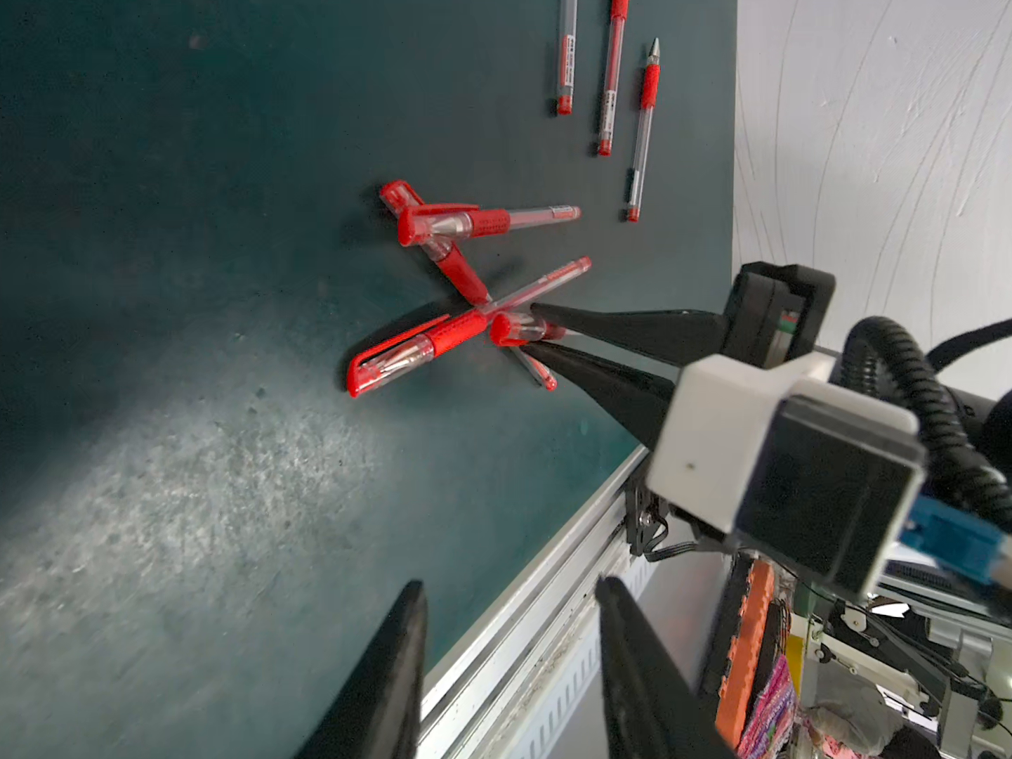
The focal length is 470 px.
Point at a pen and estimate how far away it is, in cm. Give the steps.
Position in the image: (652, 63)
Edges: (632, 221), (656, 38)
Size in the image = sqrt((656 - 632)^2 + (221 - 38)^2) = 185 px
Real size: about 13.7 cm
Distance = focal length * real size / size in the image = 470 * 13.7 / 185 = 34.8 cm
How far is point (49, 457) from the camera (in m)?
0.11
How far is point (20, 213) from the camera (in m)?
0.10
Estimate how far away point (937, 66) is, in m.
0.52
